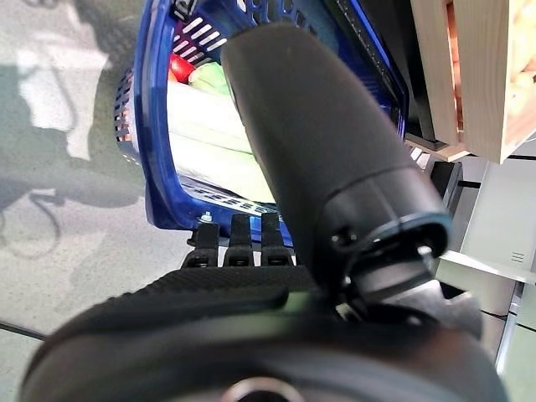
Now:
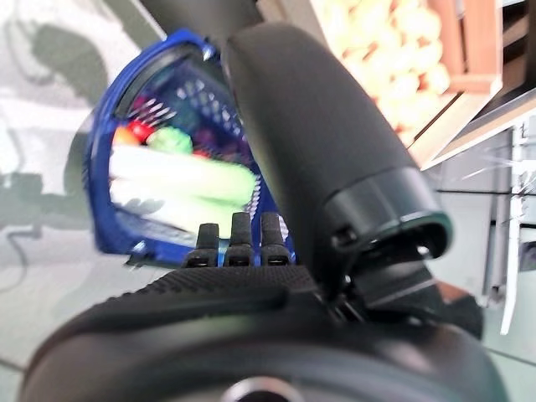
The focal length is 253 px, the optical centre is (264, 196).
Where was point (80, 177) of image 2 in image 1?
[113, 125]
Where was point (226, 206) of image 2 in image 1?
hidden
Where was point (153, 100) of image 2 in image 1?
[198, 20]
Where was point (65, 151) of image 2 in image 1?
[91, 92]
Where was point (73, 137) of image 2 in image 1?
[99, 75]
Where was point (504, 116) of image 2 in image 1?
out of view
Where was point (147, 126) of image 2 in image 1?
[187, 60]
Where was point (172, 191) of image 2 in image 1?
[223, 144]
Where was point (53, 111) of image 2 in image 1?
[73, 40]
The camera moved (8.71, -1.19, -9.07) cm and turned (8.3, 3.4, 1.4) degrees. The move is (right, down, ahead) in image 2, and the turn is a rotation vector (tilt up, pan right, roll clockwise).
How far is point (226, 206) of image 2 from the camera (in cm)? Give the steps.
In image 1: hidden, so can't triangulate
Estimated depth ≈ 55.3 cm
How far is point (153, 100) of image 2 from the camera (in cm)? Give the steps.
In image 1: (198, 20)
Lens distortion: small
Corrected for the turn = (198, 20) rotated by (-8.3, -3.4, -1.4) degrees = (184, 69)
Shift in x = 184 − 153 = 31 px
Pixels from centre = 184 − 264 = -80 px
Depth = (focal length × move right − pixels from centre × move ahead) ÷ shift = (253 × 8.71 − (-80) × (-9.07)) ÷ 31 = (2203.63 − 725.6) ÷ 31 = 1478.03 ÷ 31 = 47.7 cm
